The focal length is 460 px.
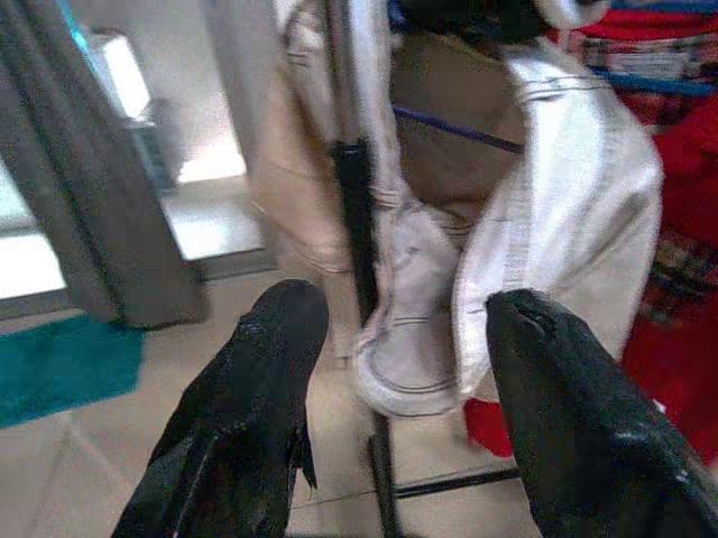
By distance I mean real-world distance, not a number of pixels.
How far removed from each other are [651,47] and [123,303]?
1.134 meters

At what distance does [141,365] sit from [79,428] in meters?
0.188

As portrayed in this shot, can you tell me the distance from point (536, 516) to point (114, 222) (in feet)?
3.490

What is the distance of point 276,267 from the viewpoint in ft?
4.433

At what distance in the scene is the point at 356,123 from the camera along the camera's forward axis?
1.092 feet

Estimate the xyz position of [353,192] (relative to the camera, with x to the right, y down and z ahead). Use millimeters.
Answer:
(-8, -63, 361)

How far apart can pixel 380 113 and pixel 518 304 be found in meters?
0.271

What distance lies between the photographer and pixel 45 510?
88.1 cm

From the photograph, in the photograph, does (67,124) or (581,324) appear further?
(67,124)

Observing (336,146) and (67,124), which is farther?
(67,124)

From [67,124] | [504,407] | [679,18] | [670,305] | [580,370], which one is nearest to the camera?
[580,370]

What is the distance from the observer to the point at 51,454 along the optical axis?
3.163 feet

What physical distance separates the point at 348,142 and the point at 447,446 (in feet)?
2.476

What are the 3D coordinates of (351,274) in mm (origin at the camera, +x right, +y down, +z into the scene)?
(-12, 3, 418)

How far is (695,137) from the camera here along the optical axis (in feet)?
1.108

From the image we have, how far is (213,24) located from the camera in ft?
3.196

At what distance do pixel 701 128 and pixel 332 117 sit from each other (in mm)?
274

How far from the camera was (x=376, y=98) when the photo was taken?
32.3 cm

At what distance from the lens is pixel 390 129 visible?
0.336 m

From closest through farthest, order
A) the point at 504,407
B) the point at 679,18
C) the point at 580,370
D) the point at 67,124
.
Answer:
the point at 580,370 < the point at 504,407 < the point at 679,18 < the point at 67,124

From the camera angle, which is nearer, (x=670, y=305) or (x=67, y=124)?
(x=670, y=305)

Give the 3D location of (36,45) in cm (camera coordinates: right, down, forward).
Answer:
(-57.4, -39.7, 78.4)

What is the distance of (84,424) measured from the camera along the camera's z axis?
1.014 metres
